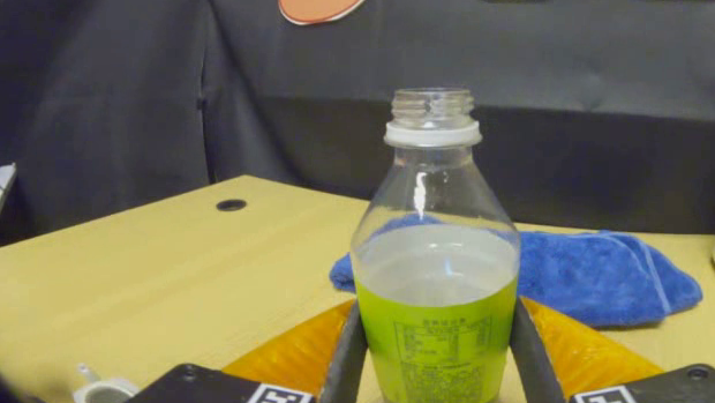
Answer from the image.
- From the camera, how far is the towel located at (597, 275)?
[A] 18.6 centimeters
[B] 30.9 centimeters
[C] 11.2 centimeters
[D] 51.4 centimeters
- [B] 30.9 centimeters
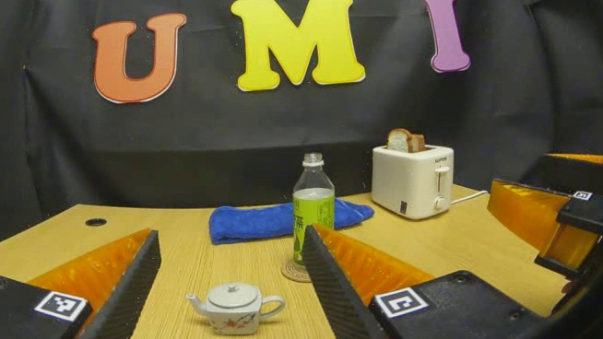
- From the camera, how far is the lidded ceramic teapot located at (235, 309)?
[A] 26.3 centimeters
[B] 38.3 centimeters
- [A] 26.3 centimeters
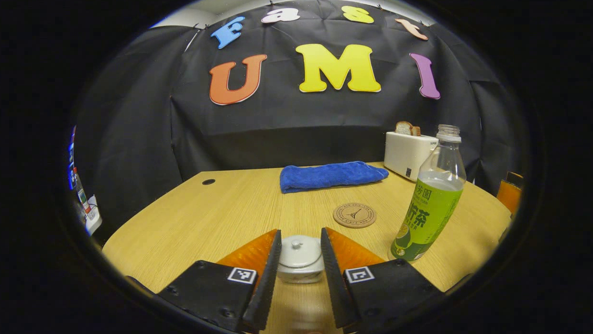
- From the camera, how far is the lid located at (300, 250)?
[A] 13.0 centimeters
[B] 27.3 centimeters
- [A] 13.0 centimeters
